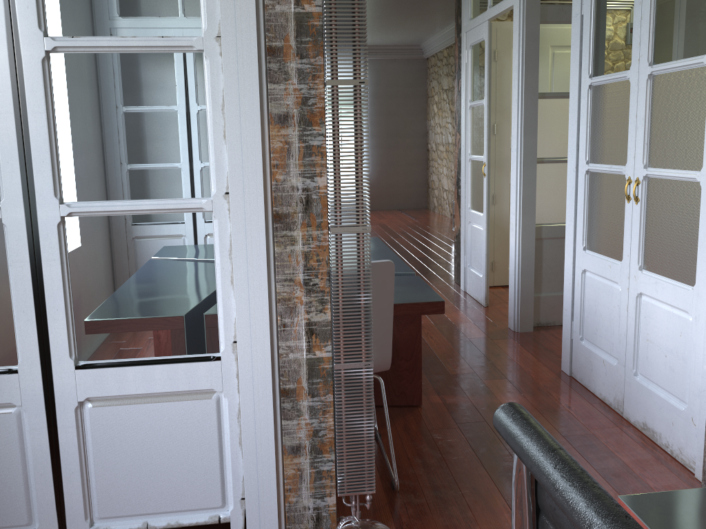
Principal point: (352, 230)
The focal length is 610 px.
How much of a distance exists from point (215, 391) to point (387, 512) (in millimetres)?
872

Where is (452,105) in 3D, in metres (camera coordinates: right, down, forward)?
(1.59, -1.99, 9.71)

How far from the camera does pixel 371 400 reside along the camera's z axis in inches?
69.7

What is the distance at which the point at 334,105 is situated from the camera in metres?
1.64

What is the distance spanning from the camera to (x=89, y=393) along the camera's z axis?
1715 mm

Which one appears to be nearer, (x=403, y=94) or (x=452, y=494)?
(x=452, y=494)

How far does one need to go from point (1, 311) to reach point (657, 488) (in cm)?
234

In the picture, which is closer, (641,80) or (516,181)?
(641,80)

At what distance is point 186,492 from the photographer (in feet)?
5.92

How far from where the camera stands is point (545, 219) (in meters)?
4.21

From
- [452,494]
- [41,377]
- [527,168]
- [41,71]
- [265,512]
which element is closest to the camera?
[41,71]

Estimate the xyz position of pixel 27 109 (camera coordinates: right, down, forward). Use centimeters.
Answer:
(-85, -31, 159)

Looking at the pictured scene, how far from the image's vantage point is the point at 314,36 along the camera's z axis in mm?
1629

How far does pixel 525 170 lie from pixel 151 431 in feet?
9.85

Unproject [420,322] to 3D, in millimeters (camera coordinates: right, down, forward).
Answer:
(334, 454, 2999)

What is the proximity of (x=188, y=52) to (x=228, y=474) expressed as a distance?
4.00 feet

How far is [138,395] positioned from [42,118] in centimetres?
80

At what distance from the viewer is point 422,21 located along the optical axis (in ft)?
28.8

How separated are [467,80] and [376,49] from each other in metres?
6.40

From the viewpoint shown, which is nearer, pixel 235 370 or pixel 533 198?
pixel 235 370

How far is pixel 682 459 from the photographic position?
8.10ft

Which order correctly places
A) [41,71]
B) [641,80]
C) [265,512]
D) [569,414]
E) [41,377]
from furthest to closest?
[569,414] → [641,80] → [265,512] → [41,377] → [41,71]

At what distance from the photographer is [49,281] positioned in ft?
5.44
